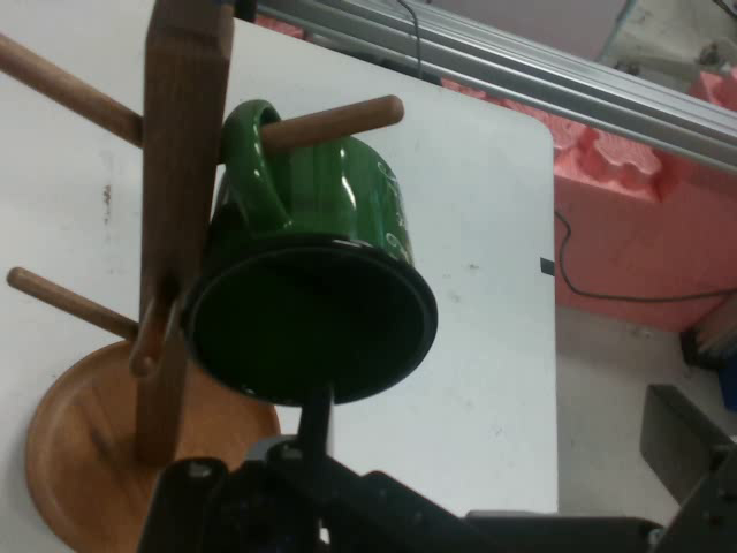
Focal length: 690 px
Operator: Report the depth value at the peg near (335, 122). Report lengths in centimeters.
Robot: 22 centimeters
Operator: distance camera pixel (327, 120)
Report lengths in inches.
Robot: 9 inches
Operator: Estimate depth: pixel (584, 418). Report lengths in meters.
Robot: 1.33 meters
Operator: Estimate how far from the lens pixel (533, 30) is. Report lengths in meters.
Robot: 1.09 meters
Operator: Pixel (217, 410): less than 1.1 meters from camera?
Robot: yes
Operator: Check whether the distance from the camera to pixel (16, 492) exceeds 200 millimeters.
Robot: yes
